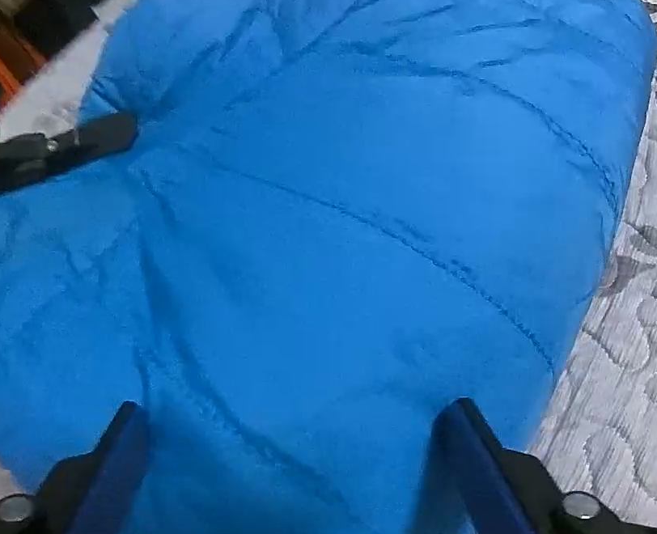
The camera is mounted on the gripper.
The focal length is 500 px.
**Find the difference in distance from the camera, the point at (x=420, y=143) versus the point at (x=173, y=357). Give it in millimetres. Just the number.**
23

**camera to the point at (x=615, y=420) distance pls
Give it in millimetres. Just the number.**
178

**What's the distance from my viewpoint to the point at (x=388, y=102) in millimetres? Just the number.**
162

**Report the depth value at the point at (x=44, y=30). Give it in millimetres. Just the number.**
1089

**How far from the camera would you say the point at (x=344, y=78) is in millimetres? Just the number.**
175

**Estimate the distance between the camera and the point at (x=110, y=334). Give it in millimetres. Just the number.**
134

**how far is the point at (x=110, y=334) from the point at (x=173, y=357) in real life
Give it in millimetres. Just the number.**
22

